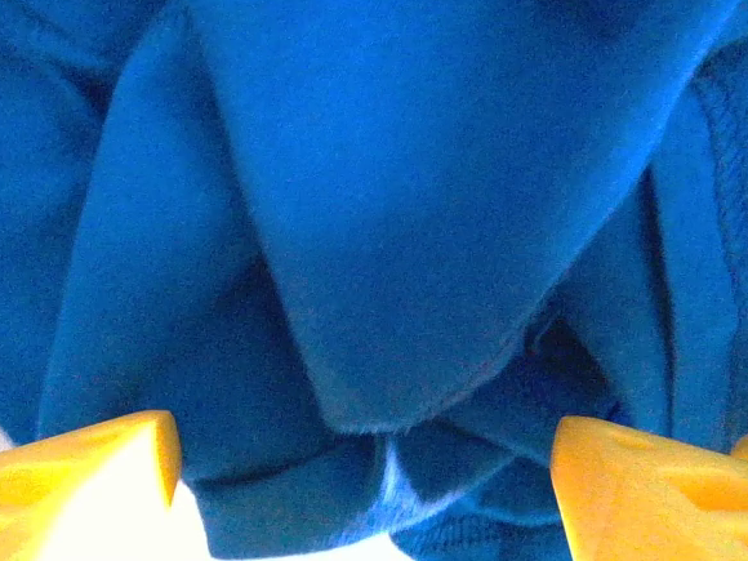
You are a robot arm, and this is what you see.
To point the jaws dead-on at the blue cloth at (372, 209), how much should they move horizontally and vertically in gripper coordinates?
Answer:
Shift 0.001m to the right and 0.039m up.
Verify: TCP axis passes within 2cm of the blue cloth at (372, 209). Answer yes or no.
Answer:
No.
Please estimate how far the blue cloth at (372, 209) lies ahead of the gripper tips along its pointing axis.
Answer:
About 0.017m, forward only.
